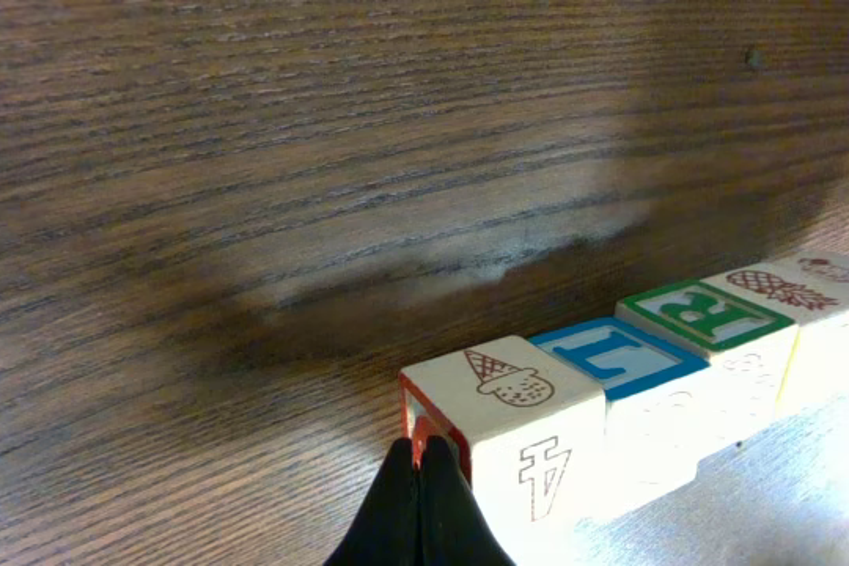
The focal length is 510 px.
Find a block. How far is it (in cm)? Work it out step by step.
Position in the image: (739, 335)
Edges: (682, 282), (770, 422)
Apparent span = √((770 - 682)² + (422 - 282)²) = 165 px
True span ≈ 4.0 cm
Depth = focal length × true span / apparent span = 510 × 4.0 / 165 = 12.4 cm
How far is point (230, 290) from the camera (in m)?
0.09
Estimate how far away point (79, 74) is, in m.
0.07
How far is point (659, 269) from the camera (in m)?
0.15
